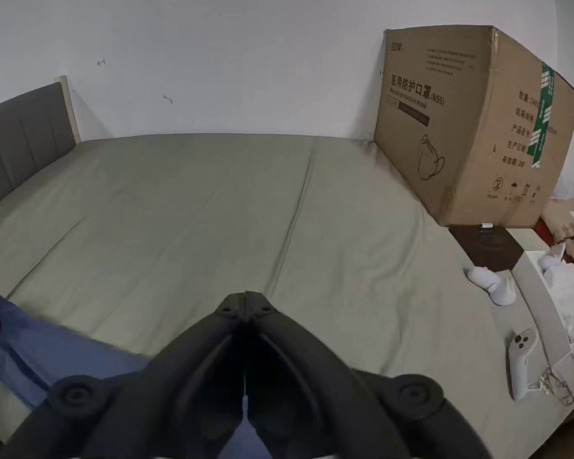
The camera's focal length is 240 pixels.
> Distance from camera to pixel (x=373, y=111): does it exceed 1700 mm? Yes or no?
No.
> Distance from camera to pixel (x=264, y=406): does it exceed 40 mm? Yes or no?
Yes.
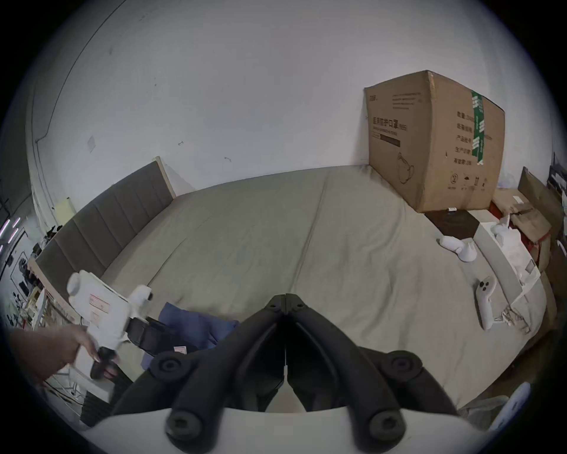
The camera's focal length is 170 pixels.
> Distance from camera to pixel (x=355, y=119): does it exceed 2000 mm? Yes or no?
No.
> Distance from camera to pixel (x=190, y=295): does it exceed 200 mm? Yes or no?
Yes.
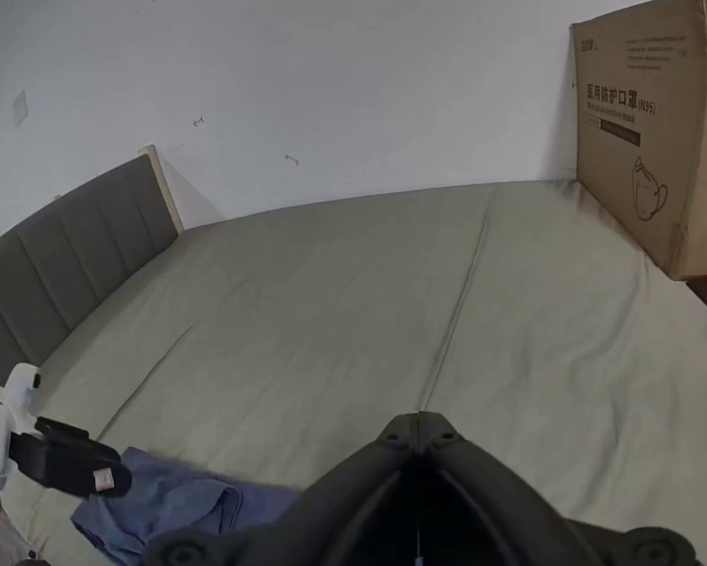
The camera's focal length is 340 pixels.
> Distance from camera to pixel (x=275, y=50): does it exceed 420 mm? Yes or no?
Yes.
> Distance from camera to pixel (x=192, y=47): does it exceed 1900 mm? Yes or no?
No.
